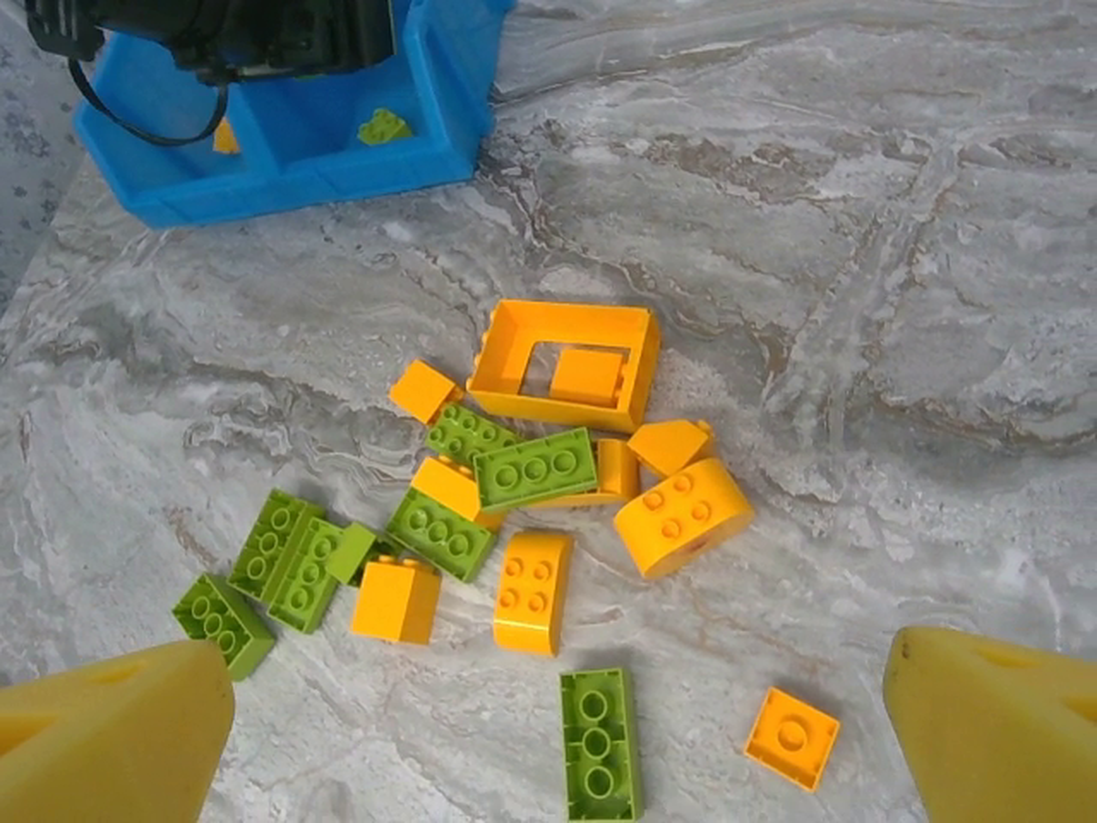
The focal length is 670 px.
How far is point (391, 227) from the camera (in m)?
0.51
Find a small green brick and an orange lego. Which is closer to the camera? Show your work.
Small green brick: pixel (551, 467), depth ≈ 35.0 cm
Orange lego: pixel (794, 736), depth ≈ 29.2 cm
Compare the depths: 29.2 < 35.0
Answer: orange lego
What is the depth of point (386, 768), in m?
0.35
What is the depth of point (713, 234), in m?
0.41
